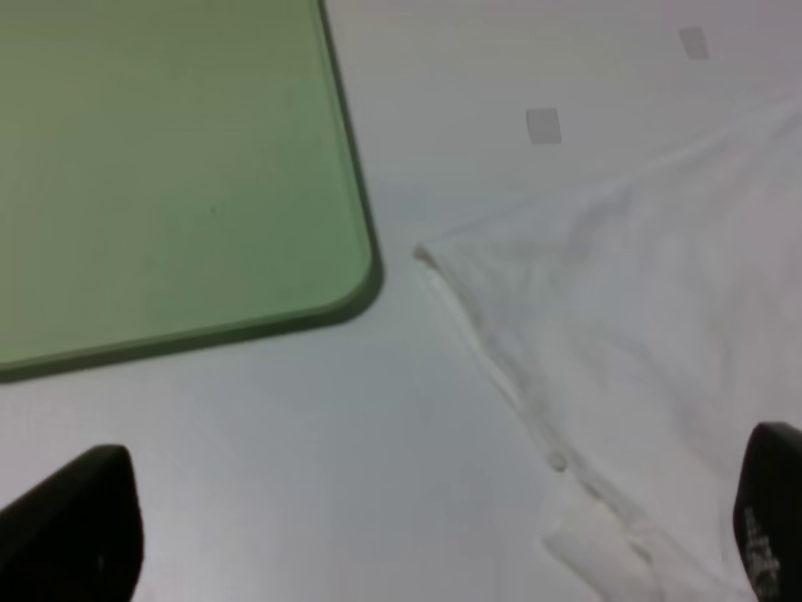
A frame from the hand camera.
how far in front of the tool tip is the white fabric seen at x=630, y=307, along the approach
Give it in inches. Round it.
10in
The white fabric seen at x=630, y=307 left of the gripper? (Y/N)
N
